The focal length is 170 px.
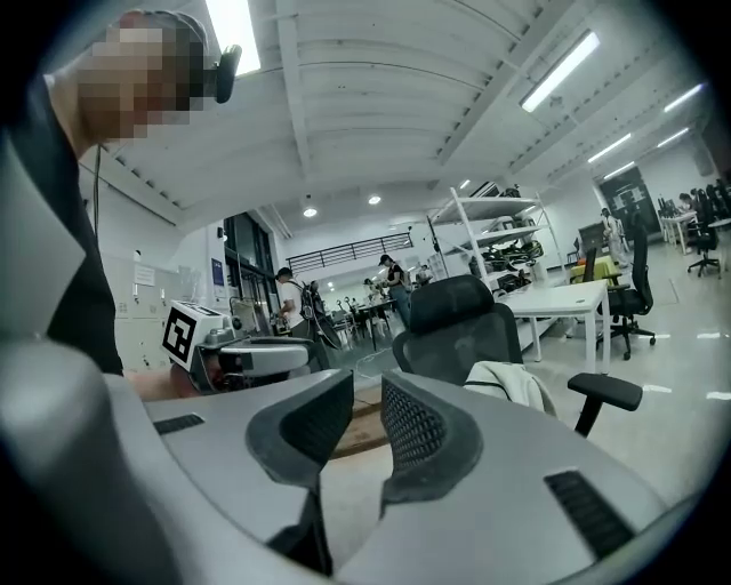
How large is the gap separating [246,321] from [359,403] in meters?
2.501

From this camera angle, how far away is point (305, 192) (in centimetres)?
202.7

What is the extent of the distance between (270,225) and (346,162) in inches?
194.31

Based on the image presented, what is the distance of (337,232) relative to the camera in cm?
652.5

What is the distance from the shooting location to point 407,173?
86.24 inches

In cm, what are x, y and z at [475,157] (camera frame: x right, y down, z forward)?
(185.6, -219.1, 224.1)

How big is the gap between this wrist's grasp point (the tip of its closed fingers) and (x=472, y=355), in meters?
0.696

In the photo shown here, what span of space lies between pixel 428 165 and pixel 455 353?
2.676m

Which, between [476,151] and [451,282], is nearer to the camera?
[451,282]

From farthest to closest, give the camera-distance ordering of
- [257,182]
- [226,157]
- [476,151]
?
[476,151] > [257,182] > [226,157]

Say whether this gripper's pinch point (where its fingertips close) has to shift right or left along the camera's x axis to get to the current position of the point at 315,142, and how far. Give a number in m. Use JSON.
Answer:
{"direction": "left", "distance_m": 0.560}

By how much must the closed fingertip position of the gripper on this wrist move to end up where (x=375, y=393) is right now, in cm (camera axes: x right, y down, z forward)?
(9.9, 113.0, 159.9)

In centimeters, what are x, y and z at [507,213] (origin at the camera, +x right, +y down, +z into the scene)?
(223.4, -115.1, 216.7)

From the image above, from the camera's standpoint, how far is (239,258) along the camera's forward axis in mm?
3575

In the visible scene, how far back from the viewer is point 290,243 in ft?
21.208

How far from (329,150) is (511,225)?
8.263 feet

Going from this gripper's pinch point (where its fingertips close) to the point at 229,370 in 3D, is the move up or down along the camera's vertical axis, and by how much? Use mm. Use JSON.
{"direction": "down", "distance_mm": 39}

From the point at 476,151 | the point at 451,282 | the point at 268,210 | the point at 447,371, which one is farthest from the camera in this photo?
the point at 268,210

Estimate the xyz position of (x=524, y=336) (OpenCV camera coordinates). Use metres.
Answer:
(1.898, 0.612, 1.598)

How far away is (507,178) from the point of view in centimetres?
251.4

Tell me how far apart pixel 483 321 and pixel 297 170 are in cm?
239.4

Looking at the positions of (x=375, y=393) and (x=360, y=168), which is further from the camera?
(x=360, y=168)

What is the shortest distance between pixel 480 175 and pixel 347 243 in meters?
4.842

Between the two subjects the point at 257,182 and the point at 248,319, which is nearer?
the point at 257,182

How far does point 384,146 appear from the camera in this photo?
6.141 ft

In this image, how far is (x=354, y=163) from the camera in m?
2.008

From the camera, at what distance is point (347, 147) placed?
1770 mm
